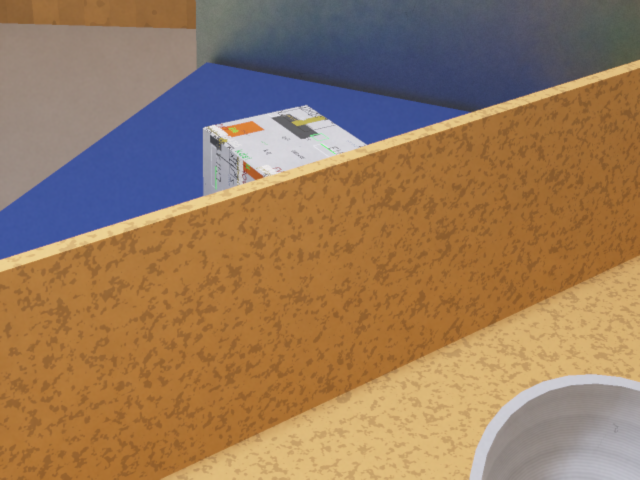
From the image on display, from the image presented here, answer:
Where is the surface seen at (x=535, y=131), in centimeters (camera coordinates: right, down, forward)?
(9.8, -4.9, 51.5)

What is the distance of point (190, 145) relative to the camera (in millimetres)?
729

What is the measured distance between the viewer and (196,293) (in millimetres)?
422

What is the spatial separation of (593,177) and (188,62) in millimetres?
2833

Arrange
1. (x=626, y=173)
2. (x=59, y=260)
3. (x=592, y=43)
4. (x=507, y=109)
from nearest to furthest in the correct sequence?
(x=59, y=260)
(x=507, y=109)
(x=626, y=173)
(x=592, y=43)

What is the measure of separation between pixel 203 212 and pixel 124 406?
8.0 centimetres

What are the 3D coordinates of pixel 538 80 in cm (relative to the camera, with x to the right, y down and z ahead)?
(14.9, -10.9, 77.3)

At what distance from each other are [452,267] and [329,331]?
73mm

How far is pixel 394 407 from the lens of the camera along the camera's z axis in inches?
19.64

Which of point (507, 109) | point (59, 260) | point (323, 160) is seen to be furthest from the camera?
point (507, 109)

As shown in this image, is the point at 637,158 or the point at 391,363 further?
the point at 637,158

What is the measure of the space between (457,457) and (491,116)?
14.6 cm

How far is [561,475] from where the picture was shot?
12.54 inches

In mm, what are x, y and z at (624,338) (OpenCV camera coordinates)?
(149, 48, 553)

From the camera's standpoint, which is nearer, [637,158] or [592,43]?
[637,158]

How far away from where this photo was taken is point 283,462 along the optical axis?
0.464 m

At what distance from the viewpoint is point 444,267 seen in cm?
51.4

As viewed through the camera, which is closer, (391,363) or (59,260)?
(59,260)

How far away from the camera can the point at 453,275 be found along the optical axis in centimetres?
52.1

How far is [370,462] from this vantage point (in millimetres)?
467

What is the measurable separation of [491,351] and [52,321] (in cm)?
23.3

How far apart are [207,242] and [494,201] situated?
6.28 inches

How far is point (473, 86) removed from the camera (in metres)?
0.793
